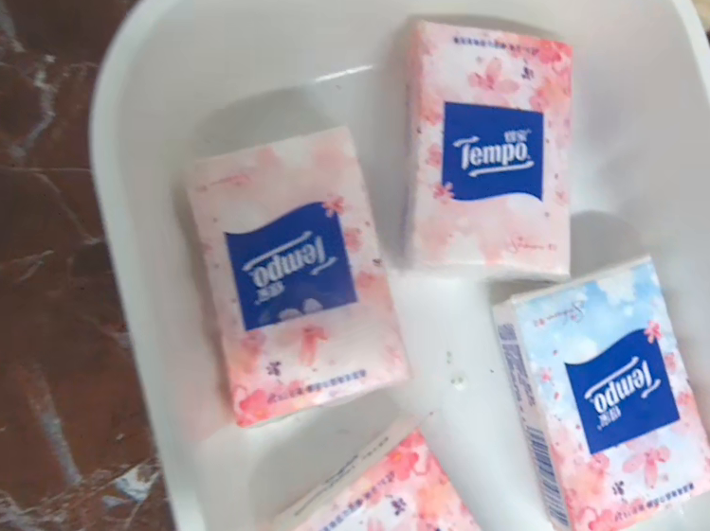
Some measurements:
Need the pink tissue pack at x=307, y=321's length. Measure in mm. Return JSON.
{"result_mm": 72}

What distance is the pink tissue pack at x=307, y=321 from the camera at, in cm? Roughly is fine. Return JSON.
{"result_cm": 18}

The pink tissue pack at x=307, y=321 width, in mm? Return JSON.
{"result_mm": 50}

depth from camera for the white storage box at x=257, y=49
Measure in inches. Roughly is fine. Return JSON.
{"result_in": 8}

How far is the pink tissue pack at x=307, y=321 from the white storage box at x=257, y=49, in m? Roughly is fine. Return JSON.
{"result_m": 0.08}

